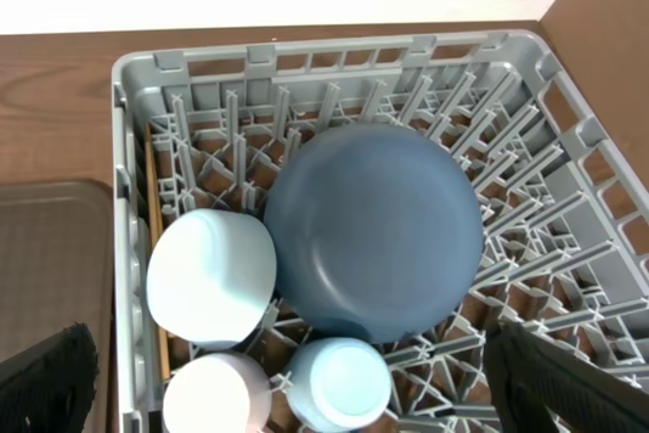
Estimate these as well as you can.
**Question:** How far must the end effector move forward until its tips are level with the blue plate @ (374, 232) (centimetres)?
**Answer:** 20.4

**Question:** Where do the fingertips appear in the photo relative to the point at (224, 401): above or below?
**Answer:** above

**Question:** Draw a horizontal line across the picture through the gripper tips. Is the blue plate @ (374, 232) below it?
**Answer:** no

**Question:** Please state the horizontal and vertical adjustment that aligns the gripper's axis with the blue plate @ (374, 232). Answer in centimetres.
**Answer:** right by 7.3 and down by 7.3

